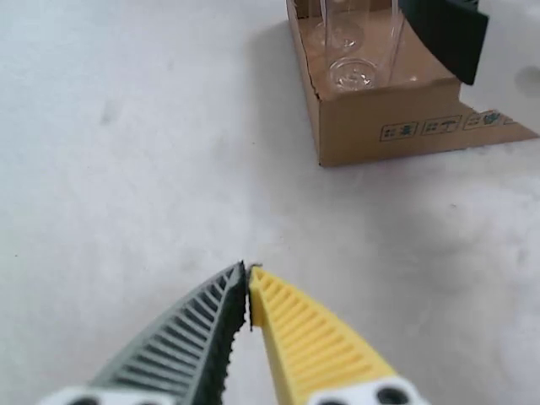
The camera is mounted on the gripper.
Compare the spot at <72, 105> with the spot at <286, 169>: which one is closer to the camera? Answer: The spot at <286, 169>.
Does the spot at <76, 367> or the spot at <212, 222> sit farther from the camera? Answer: The spot at <212, 222>.
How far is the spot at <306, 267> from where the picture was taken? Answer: Approximately 0.188 m.
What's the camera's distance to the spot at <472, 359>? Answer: Approximately 0.160 m.
